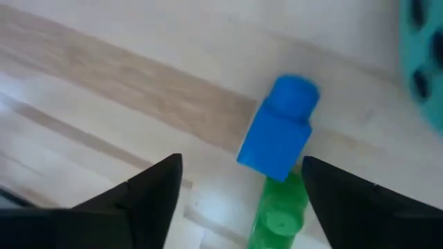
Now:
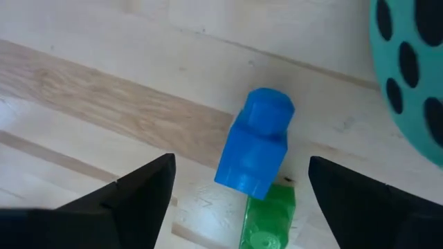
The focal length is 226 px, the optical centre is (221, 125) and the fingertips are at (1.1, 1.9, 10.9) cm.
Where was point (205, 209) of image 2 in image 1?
[220, 191]
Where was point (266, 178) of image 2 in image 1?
[286, 162]
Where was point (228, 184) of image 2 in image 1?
[249, 164]
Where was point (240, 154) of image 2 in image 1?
[264, 136]
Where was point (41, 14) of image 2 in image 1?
out of view
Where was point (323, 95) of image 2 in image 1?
[348, 85]
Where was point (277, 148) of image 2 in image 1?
[301, 133]
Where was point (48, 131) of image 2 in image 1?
[74, 110]
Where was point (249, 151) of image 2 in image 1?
[274, 133]
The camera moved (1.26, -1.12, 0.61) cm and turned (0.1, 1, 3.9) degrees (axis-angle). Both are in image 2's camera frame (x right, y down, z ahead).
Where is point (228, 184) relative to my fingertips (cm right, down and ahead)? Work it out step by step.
In image 1: (249, 164)
Lens distortion: small
With the camera's turn undone = (249, 164) rotated by (-0.1, -1, -3.9) degrees = (248, 162)
Disparity in y = 162 - 184 = -22 px
Pixels from centre = 162 - 125 = 37 px
Depth = (focal length × move down - pixels from centre × move ahead) / disparity = (226 × (-1.12) - 37 × 0.61) / (-22) = (-253.12 - 22.57) / (-22) = -275.69 / (-22) = 12.5 cm
Right of the camera = (x - centre x) × depth / focal length = (228 - 221) × 12.5 / 226 = 0.4 cm
Down from the camera = (y - centre y) × depth / focal length = (184 - 125) × 12.5 / 226 = 3.3 cm
From the fingertips = (right, down, depth) - fingertips = (0.4, 3.3, 12.5) - (1.1, 1.9, 10.9) = (-0.7, 1.4, 1.6) cm
Would the fingertips close on that exact spot? no
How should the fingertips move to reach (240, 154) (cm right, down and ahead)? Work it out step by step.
In image 1: (264, 136)
Lens distortion: small
With the camera's turn undone = (264, 136) rotated by (-0.1, -1, -3.9) degrees = (261, 134)
Disparity in x = 261 - 240 = 21 px
Pixels from centre = 261 - 221 = 40 px
Depth = (focal length × move right - pixels from centre × move ahead) / disparity = (226 × 1.26 - 40 × 0.61) / 21 = (284.76 - 24.4) / 21 = 260.36 / 21 = 12.4 cm
Right of the camera = (x - centre x) × depth / focal length = (240 - 221) × 12.4 / 226 = 1.0 cm
Down from the camera = (y - centre y) × depth / focal length = (154 - 125) × 12.4 / 226 = 1.6 cm
From the fingertips = (right, down, depth) - fingertips = (1.0, 1.6, 12.4) - (1.1, 1.9, 10.9) = (-0.1, -0.3, 1.5) cm
Would the fingertips close on that exact spot? maybe
